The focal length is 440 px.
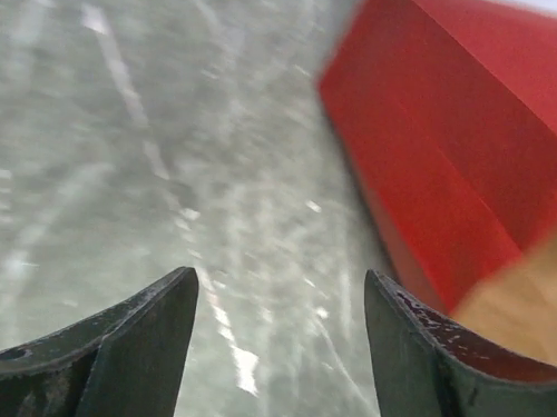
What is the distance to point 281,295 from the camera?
0.365m

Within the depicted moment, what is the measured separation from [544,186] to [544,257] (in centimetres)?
28.6

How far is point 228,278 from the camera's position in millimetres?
349

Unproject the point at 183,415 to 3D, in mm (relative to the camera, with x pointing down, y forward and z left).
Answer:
(152, 315, 70)

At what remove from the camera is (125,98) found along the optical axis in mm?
340

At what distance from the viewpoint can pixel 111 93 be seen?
33.6cm

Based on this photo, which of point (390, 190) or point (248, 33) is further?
point (248, 33)

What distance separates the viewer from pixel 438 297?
273 mm

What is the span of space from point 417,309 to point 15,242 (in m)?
0.276

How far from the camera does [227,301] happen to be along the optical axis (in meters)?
0.345

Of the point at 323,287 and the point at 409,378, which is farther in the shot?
the point at 323,287

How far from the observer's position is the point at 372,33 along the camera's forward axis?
340 millimetres

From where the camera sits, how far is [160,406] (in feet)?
0.378

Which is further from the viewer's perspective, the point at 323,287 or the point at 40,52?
the point at 323,287

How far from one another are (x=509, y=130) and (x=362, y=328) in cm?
22.8

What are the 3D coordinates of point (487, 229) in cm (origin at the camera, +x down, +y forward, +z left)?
(1.2, 24.2, -11.9)

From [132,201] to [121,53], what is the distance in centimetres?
11.7

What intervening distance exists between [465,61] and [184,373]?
0.286 m

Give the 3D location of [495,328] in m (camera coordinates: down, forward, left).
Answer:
(0.113, 0.396, -0.204)

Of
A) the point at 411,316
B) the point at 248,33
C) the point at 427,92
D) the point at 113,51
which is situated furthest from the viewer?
the point at 248,33

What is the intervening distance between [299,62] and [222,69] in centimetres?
7.9

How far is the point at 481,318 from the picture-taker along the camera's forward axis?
39.9cm

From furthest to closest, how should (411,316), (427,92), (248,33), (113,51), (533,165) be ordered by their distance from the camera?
1. (248,33)
2. (113,51)
3. (427,92)
4. (533,165)
5. (411,316)
